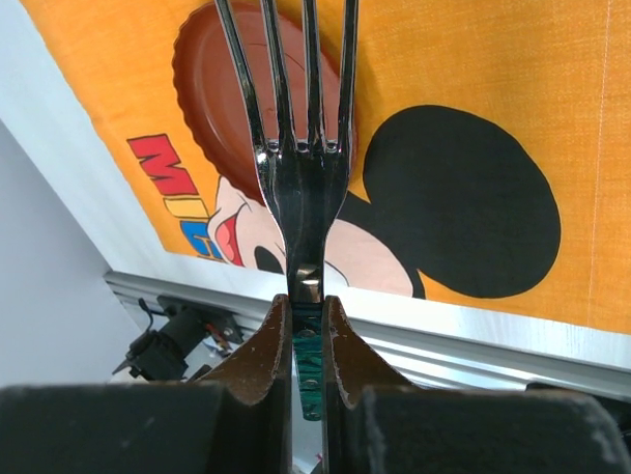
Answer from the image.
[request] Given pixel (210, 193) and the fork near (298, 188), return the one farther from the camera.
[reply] pixel (210, 193)
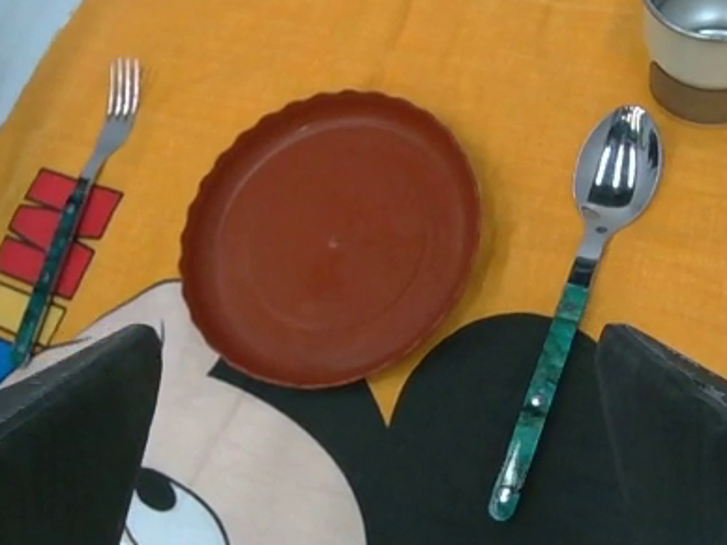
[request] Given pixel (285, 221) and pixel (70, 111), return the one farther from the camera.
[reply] pixel (70, 111)
